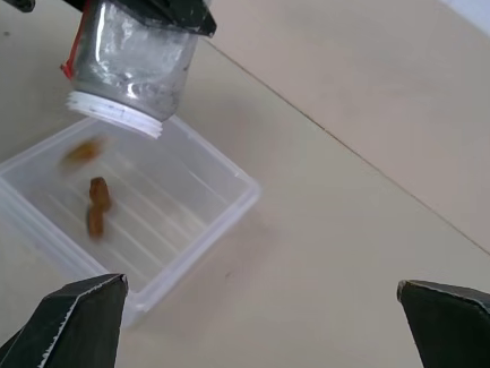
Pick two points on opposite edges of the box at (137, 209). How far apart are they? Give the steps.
True size ≈ 10.9 cm
Edges: (58, 132), (194, 264)
Size in the image = √((194 - 58)² + (264 - 132)²) = 190 px
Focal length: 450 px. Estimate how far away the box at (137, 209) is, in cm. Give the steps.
Depth = focal length · true size / size in the image = 450 · 10.9 / 190 = 25.8 cm
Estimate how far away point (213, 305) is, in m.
0.254
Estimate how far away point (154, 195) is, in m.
0.274
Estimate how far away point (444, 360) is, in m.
0.084
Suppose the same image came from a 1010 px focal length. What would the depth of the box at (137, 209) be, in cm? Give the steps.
Depth = focal length · true size / size in the image = 1010 · 10.9 / 190 = 57.9 cm
